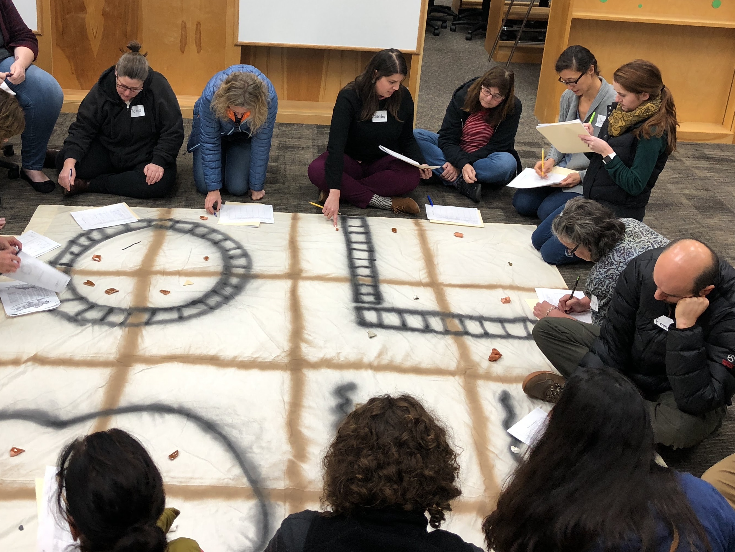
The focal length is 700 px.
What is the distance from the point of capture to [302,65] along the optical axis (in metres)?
4.90

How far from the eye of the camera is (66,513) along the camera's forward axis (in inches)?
48.8

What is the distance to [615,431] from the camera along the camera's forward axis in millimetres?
1280

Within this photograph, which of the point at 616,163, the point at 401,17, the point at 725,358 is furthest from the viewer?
the point at 401,17

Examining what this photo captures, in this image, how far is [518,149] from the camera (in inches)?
185

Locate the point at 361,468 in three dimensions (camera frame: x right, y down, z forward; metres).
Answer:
(-0.01, 0.34, 1.24)

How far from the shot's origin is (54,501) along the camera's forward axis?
5.79 ft

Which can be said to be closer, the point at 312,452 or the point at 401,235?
the point at 312,452

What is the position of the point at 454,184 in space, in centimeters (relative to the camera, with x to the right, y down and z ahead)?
(50, -54, 408)

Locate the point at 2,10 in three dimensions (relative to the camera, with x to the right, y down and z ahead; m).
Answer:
(-1.84, -1.34, 3.53)

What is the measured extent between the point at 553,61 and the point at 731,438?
3.28 metres

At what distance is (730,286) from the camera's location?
2.15 metres

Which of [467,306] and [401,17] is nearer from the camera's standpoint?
[467,306]

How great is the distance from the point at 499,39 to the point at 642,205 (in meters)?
3.80

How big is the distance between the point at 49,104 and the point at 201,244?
48.0 inches

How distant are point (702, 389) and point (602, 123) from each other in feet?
5.71

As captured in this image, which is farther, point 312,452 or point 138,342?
point 138,342

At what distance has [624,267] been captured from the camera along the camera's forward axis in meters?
2.55

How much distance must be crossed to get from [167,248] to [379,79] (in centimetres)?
130

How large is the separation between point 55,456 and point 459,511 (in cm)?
121

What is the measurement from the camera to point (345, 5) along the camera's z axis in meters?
4.46

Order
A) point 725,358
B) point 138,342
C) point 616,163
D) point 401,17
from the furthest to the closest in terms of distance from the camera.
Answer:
point 401,17
point 616,163
point 138,342
point 725,358

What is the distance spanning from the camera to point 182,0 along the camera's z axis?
15.1 feet
